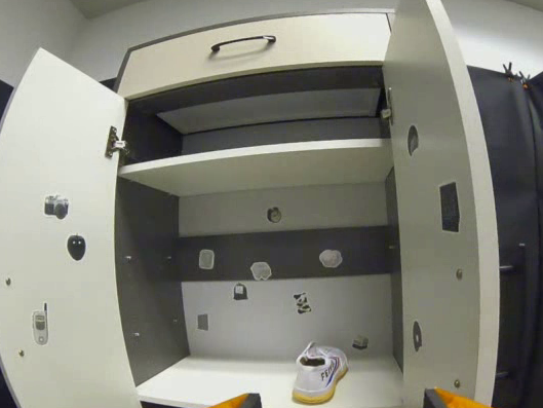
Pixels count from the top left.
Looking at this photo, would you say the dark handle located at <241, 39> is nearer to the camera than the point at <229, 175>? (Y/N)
Y.
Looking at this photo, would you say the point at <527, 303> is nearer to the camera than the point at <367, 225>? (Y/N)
N.
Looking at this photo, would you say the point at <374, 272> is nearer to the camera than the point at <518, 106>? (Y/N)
Y.
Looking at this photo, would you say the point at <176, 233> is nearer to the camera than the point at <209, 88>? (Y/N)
N.
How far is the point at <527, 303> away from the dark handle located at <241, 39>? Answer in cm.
120.2 cm.
